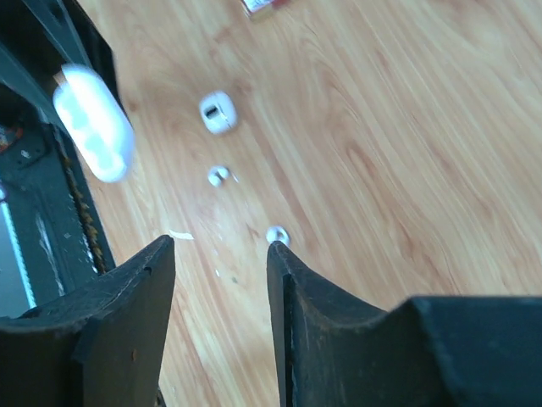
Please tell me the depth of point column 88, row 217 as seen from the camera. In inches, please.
roughly 20.8 inches
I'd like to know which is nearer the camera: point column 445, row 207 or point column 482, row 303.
point column 482, row 303
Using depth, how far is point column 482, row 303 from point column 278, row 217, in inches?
roughly 17.0 inches
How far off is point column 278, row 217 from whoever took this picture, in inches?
roughly 18.4 inches
